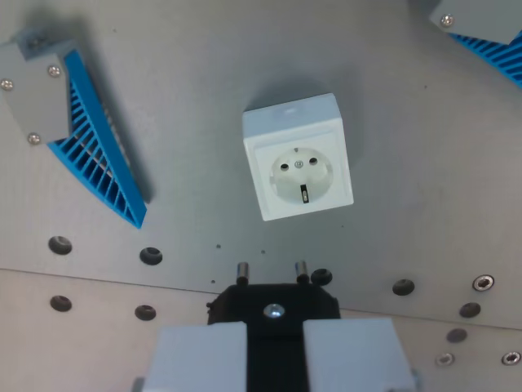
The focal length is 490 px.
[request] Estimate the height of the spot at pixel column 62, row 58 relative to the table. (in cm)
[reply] It's 3.3cm up.
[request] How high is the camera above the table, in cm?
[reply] The camera is at 32.3cm.
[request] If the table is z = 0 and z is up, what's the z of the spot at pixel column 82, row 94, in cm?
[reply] Its height is 2.9cm.
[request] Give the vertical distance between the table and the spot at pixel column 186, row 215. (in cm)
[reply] Its height is 0.0cm.
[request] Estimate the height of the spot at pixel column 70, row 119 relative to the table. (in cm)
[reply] It's 3.6cm up.
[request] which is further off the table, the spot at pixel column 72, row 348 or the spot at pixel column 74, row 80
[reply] The spot at pixel column 74, row 80 is higher.
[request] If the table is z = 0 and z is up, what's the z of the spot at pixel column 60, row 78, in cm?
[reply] It's 3.8cm up.
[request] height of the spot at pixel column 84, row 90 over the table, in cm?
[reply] It's 2.3cm up.
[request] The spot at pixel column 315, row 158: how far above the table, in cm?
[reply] Its height is 3.4cm.
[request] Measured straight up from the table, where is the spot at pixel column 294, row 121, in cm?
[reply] Its height is 3.6cm.
